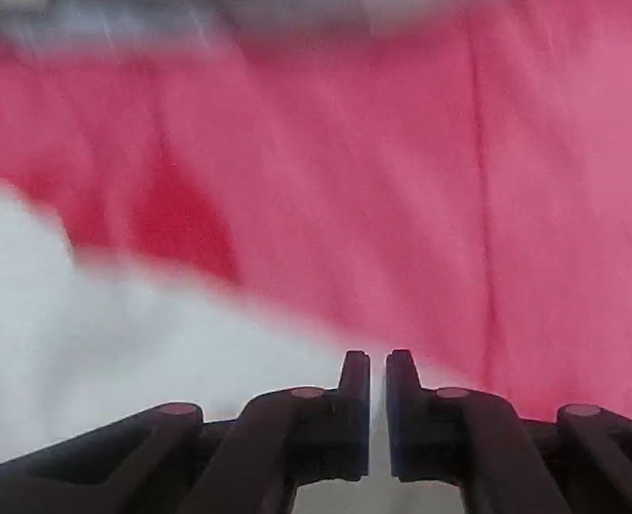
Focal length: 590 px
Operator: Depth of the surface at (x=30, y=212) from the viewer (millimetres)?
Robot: 201 mm.
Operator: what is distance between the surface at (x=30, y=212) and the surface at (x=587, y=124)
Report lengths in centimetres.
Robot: 23.5 cm.
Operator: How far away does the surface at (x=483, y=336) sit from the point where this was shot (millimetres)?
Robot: 202 mm.
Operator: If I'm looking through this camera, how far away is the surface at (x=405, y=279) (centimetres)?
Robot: 20.8 cm.
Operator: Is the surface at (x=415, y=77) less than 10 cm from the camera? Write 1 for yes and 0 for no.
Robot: 0
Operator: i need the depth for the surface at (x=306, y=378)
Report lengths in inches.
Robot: 7.5 in.
